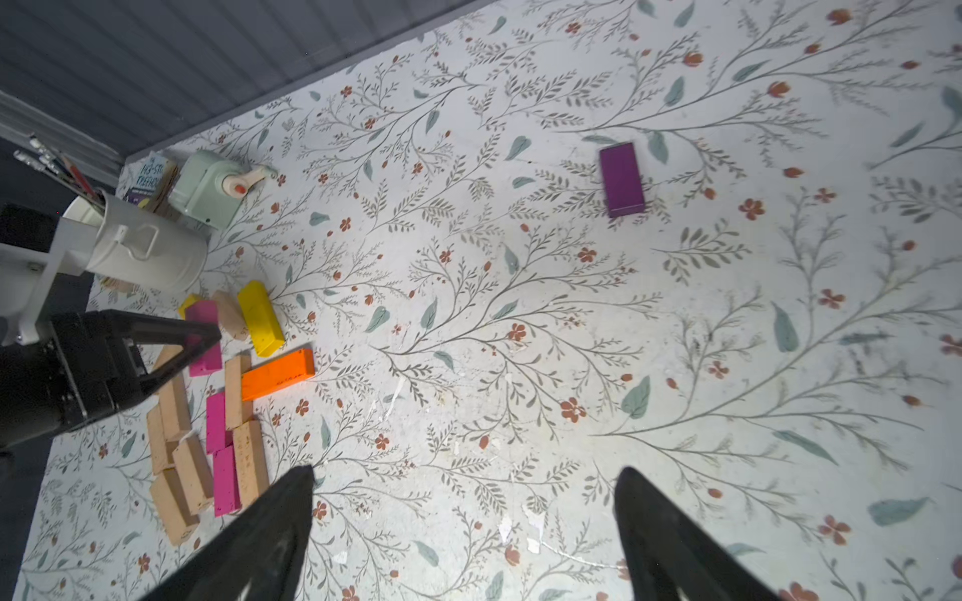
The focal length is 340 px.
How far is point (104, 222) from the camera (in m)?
0.379
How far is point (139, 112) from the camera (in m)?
0.578
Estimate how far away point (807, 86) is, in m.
0.280
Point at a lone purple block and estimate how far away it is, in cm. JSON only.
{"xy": [622, 180], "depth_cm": 29.9}
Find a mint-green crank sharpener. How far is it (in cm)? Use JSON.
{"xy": [208, 190], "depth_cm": 44.4}
